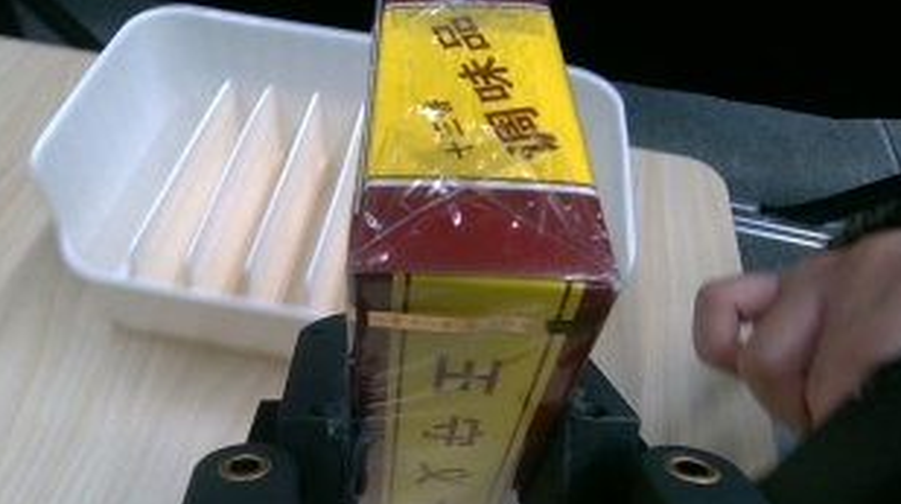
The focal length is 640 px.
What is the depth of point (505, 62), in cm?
7.7
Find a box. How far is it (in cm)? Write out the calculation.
Position in the image: (476, 269)
Edge pixels: (351, 300), (613, 300)
Apparent span = 613 − 351 = 262 px
True span ≈ 2.5 cm
Depth = focal length × true span / apparent span = 640 × 2.5 / 262 = 6.1 cm
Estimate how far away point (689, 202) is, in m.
0.388
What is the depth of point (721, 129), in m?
1.489
